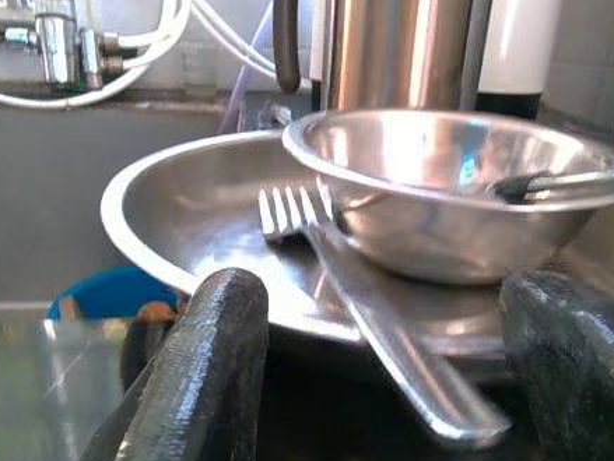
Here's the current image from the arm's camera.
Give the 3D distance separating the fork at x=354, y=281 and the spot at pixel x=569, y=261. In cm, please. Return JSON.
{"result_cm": 9.1}

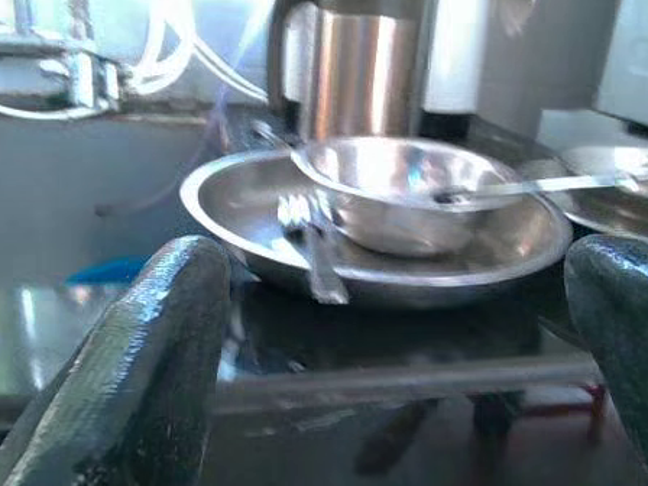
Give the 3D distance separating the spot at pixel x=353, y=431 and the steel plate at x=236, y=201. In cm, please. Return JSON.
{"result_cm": 14.8}

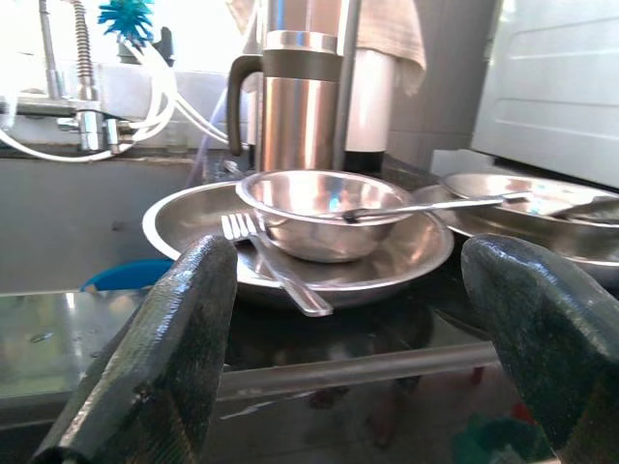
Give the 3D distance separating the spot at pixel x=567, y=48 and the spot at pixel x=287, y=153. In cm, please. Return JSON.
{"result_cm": 35.2}

